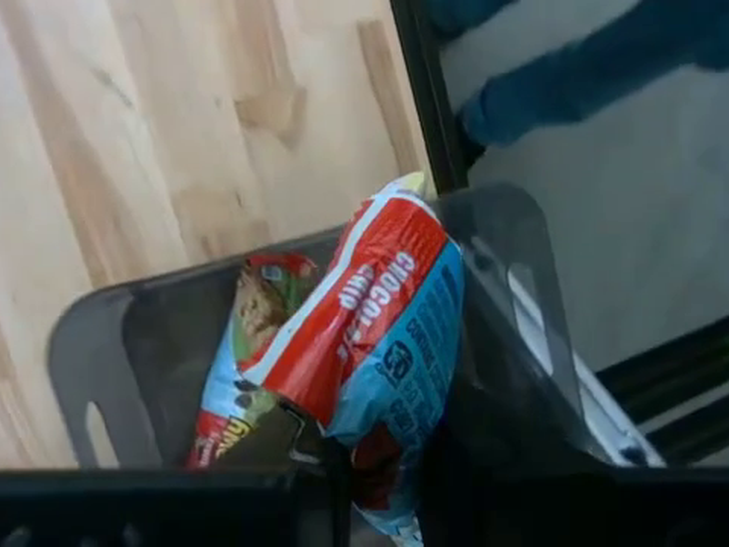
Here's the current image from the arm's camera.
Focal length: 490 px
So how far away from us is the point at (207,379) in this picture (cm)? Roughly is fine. 24 centimetres
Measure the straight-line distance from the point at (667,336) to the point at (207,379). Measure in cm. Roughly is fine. 159 centimetres
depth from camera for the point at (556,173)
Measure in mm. 1325 millimetres
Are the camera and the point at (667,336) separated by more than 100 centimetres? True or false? true
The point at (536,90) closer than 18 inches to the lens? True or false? false
